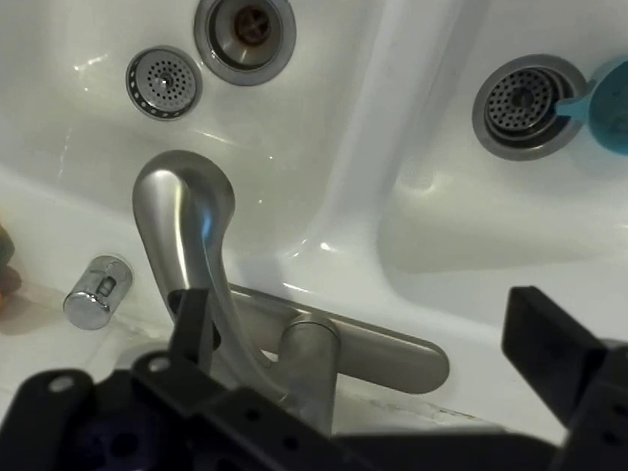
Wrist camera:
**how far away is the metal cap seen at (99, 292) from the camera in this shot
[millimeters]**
Looks like 458 millimeters.

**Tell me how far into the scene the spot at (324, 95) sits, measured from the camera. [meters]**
Depth: 0.61 meters.

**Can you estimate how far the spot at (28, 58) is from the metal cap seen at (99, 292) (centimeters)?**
The distance is about 28 centimeters.

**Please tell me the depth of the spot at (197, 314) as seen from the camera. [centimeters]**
That's 14 centimeters.

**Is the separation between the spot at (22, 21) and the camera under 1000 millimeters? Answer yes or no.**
Yes.

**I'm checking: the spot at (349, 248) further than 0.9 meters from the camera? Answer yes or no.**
No.

